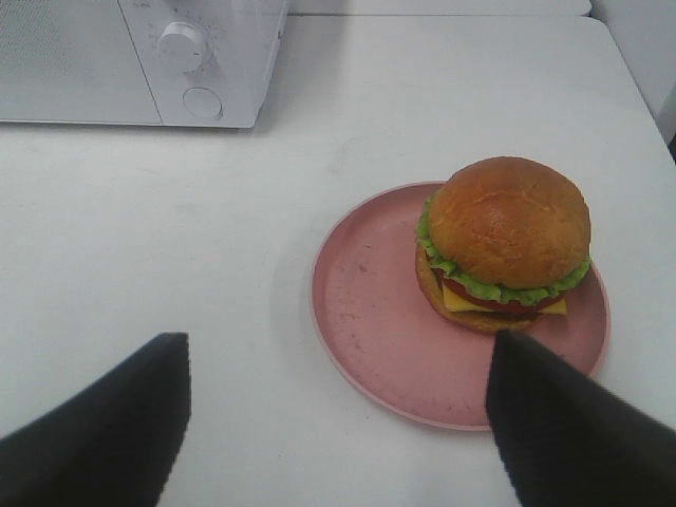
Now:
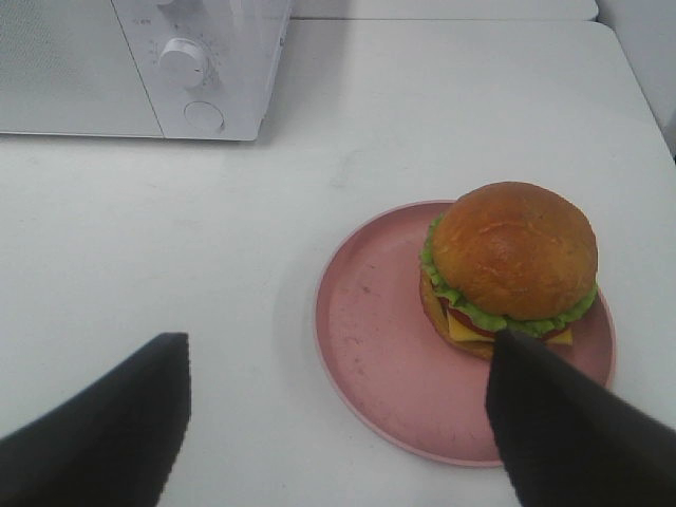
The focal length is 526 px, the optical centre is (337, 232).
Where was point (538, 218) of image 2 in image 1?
[530, 187]
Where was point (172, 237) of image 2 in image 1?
[170, 219]
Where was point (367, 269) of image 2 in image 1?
[363, 249]
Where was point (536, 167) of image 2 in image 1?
[530, 152]
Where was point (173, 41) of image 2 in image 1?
[172, 25]
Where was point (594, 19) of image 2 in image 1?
[587, 14]
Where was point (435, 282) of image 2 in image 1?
[430, 254]
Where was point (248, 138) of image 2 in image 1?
[246, 126]
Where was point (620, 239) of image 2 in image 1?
[614, 219]
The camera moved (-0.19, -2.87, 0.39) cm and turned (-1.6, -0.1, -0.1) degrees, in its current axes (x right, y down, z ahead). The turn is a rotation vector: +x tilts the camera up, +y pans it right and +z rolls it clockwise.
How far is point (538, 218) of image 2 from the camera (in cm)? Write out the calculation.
Same point in image 1: (530, 187)
Lens distortion: small
Without the rotation = (530, 187) rotated by (1.6, 0.1, 0.1) degrees = (532, 172)
Parallax in y = 172 - 218 = -46 px
Pixels from centre = 172 - 232 = -60 px
Depth = (focal length * move down - pixels from centre * move ahead) / parallax = (526 * (-2.87) - (-60) * 0.39) / (-46) = (-1509.62 - (-23.4)) / (-46) = -1486.22 / (-46) = 32.3 cm
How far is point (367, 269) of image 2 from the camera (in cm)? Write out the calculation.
Same point in image 1: (363, 249)
Lens distortion: small
Without the rotation = (363, 249) rotated by (1.6, 0.1, 0.1) degrees = (364, 234)
Parallax in y = 234 - 269 = -35 px
Pixels from centre = 234 - 232 = 2 px
Depth = (focal length * move down - pixels from centre * move ahead) / parallax = (526 * (-2.87) - 2 * 0.39) / (-35) = (-1509.62 - 0.78) / (-35) = -1510.4 / (-35) = 43.2 cm
